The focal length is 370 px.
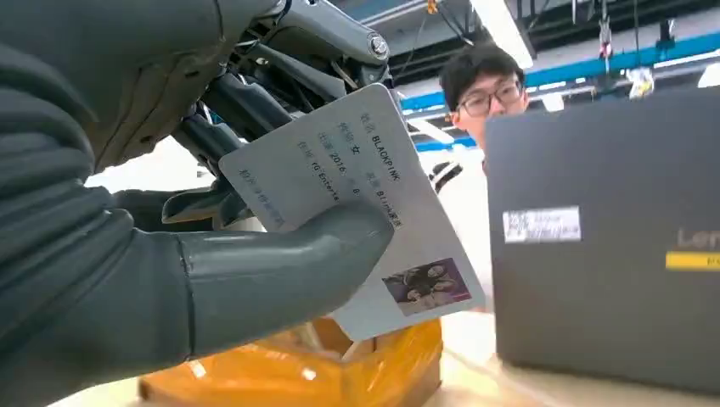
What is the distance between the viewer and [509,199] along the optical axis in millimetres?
386

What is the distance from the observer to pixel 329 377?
20.6 centimetres

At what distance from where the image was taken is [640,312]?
1.125 feet

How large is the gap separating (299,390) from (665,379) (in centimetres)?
34.3

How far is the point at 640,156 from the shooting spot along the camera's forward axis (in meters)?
0.335

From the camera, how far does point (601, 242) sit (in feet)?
1.159

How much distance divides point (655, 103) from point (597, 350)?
240mm

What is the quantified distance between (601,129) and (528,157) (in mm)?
68

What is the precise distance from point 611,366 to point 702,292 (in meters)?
0.105

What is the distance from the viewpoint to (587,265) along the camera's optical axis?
359mm

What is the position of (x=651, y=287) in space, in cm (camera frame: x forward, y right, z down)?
(33.8, 26.4, 7.2)

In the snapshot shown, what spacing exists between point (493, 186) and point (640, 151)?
134 mm

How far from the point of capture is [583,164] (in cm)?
35.4

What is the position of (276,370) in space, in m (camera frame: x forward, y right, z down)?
(0.223, -0.057, 0.098)

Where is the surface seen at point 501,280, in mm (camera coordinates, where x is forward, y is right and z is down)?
(395, 143, 76)

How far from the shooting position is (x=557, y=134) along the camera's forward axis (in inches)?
14.20

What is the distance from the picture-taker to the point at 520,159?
377 mm
